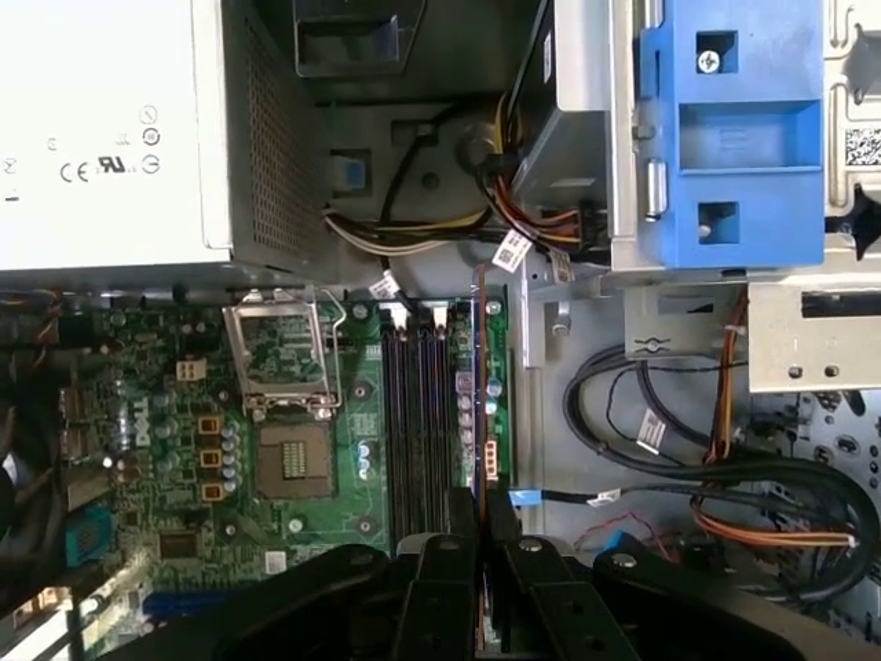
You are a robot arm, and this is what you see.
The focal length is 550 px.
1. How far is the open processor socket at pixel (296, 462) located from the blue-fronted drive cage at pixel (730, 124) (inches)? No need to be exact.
The Euclidean distance from the open processor socket at pixel (296, 462) to the blue-fronted drive cage at pixel (730, 124) measures 10 inches.
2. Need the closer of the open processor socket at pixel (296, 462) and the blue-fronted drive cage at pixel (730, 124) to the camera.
For the open processor socket at pixel (296, 462) versus the blue-fronted drive cage at pixel (730, 124), closer to the camera is the blue-fronted drive cage.
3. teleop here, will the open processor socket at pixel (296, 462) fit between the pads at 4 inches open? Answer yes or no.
Yes.
